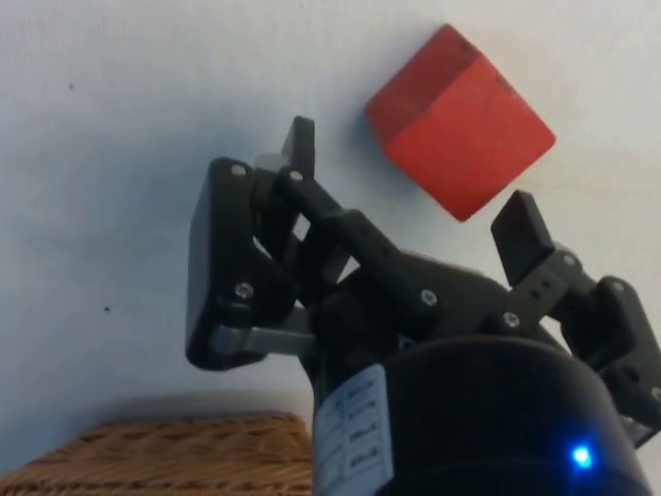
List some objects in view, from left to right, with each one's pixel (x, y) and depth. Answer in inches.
- brown wicker basket: [262, 455]; 12.7 in
- red cube: [448, 119]; 9.2 in

